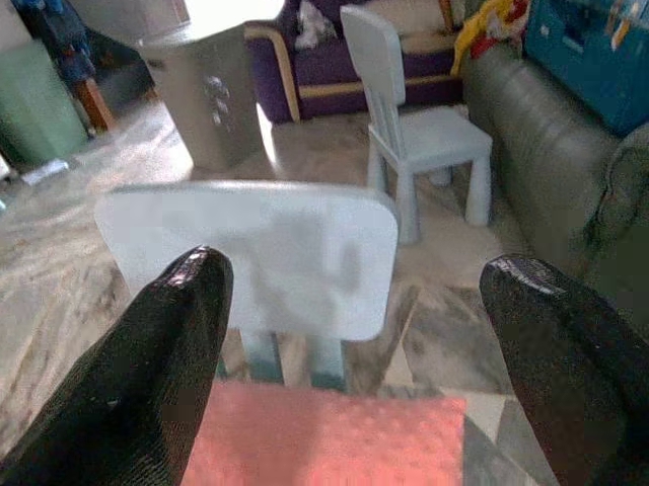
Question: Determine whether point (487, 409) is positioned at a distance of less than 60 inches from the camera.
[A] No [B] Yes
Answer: [B]

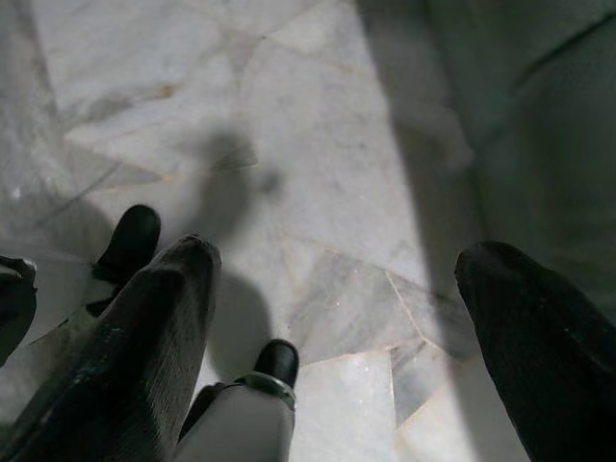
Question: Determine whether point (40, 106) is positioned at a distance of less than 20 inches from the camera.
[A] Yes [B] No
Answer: [B]

